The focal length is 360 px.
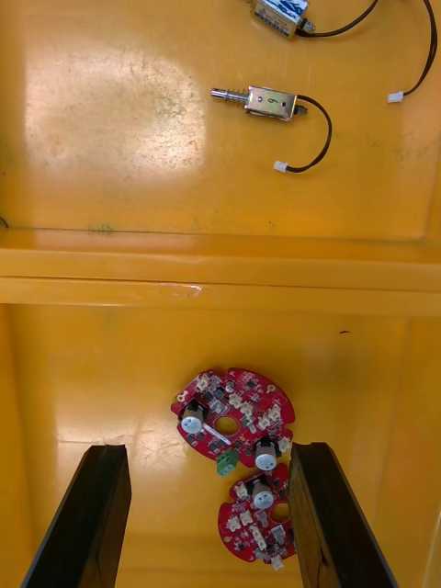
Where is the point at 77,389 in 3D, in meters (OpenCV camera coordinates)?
(-0.106, 0.082, 0.285)

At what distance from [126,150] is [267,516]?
306 mm

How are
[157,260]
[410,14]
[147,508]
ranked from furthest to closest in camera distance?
1. [147,508]
2. [410,14]
3. [157,260]

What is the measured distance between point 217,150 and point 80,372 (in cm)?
19.5

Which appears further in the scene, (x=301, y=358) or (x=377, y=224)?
(x=301, y=358)

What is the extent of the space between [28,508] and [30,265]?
0.24 meters

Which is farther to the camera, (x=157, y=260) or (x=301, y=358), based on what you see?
(x=301, y=358)

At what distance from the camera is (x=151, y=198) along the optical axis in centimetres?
24.9

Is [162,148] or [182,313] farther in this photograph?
[182,313]

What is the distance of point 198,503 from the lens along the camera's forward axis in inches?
12.16

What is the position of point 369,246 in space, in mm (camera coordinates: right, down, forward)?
(104, -25, 237)

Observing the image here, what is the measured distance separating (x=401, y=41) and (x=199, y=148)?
14.1cm

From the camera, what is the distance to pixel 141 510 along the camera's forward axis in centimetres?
31.3

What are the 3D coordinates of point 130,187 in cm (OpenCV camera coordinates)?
(-5.6, -6.7, 24.7)

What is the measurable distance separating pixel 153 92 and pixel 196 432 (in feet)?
0.78

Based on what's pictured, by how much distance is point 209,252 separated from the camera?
201 millimetres

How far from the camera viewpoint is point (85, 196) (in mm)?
249

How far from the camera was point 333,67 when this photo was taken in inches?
8.92

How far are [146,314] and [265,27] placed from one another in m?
0.20

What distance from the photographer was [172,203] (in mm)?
249

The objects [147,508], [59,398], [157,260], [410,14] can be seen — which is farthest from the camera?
[147,508]

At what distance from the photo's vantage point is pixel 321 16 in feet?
0.72

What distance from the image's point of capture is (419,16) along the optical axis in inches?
8.63
